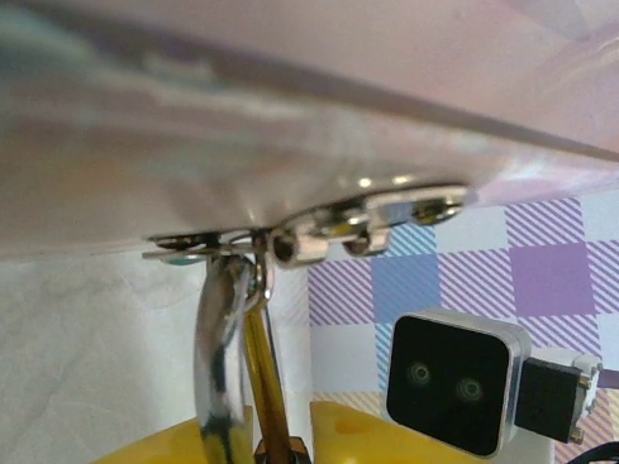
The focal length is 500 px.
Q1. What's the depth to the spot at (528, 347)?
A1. Depth: 0.17 m.

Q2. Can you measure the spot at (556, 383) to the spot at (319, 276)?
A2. Roughly 0.54 m in a straight line.

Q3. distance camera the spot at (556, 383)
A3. It's about 0.16 m away.

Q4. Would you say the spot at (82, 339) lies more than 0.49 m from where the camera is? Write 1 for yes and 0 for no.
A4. 0

